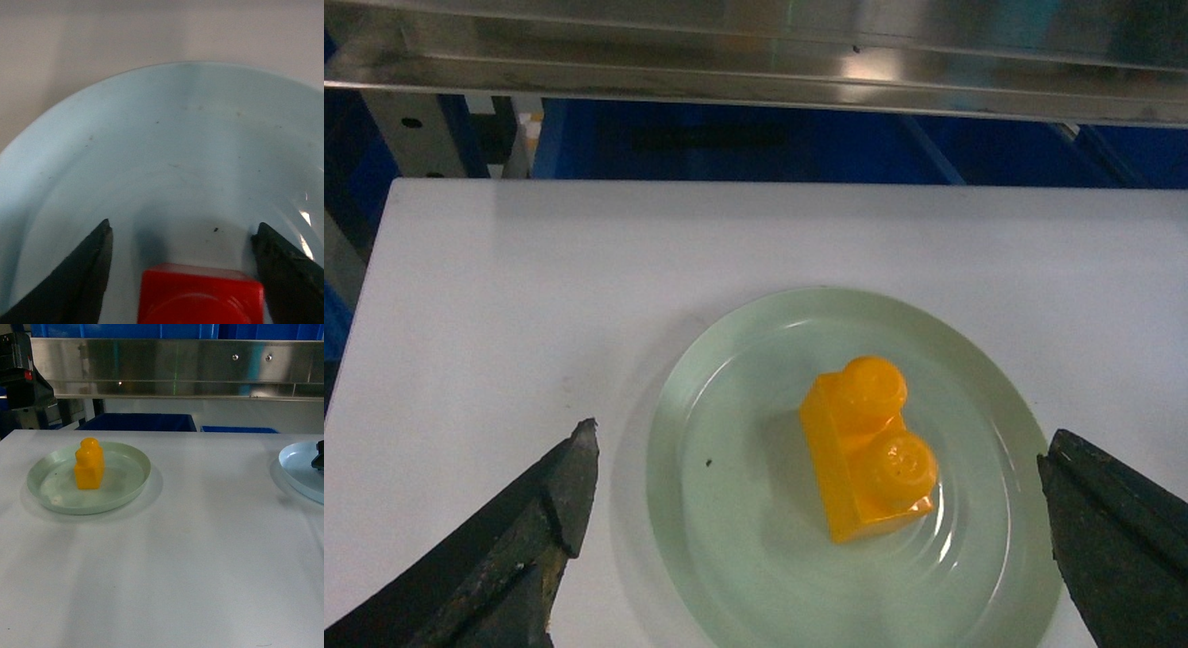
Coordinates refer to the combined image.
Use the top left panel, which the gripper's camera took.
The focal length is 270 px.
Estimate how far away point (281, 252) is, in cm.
8.1
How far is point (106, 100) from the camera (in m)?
0.11
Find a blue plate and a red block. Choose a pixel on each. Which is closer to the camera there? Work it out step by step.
Blue plate: pixel (139, 134), depth ≈ 11.9 cm
Red block: pixel (201, 297), depth ≈ 7.4 cm
Compare the depths: 7.4 < 11.9
Answer: red block
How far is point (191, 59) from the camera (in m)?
0.13
